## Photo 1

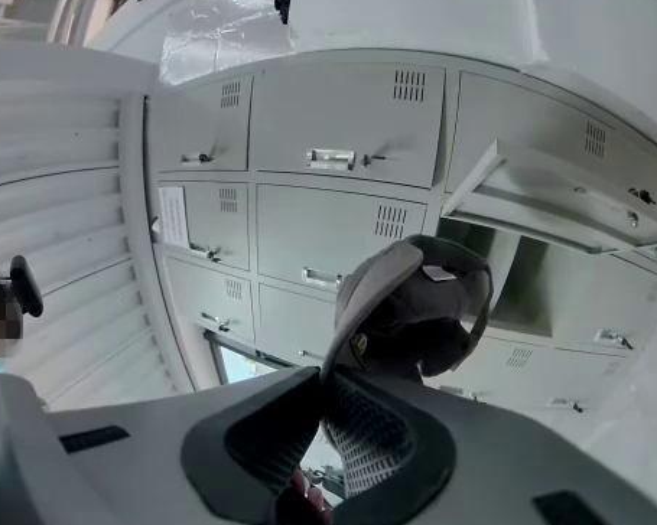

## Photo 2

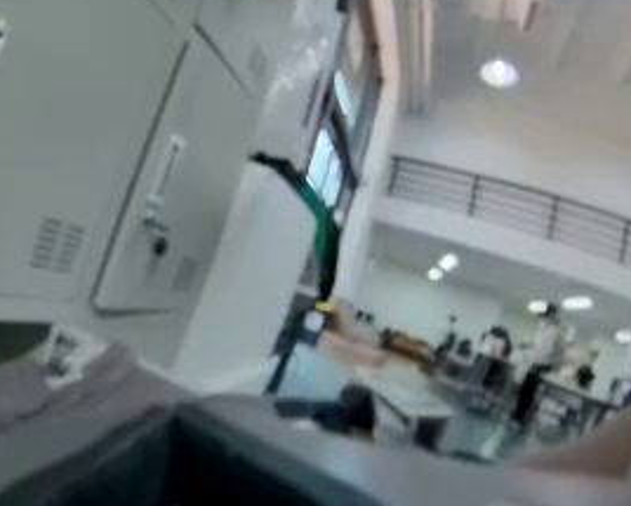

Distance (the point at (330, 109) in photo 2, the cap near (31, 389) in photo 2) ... 361.1 centimetres
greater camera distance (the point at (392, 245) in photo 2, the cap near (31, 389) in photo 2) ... The point at (392, 245) in photo 2
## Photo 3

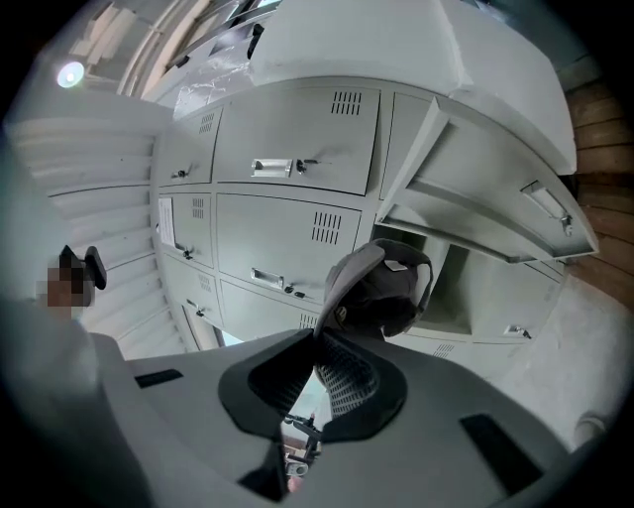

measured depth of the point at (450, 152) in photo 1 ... 37.6 centimetres
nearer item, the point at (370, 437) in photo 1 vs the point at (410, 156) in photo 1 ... The point at (370, 437) in photo 1
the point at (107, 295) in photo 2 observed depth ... 41.8 centimetres
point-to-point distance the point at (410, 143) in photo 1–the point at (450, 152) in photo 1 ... 8.5 centimetres
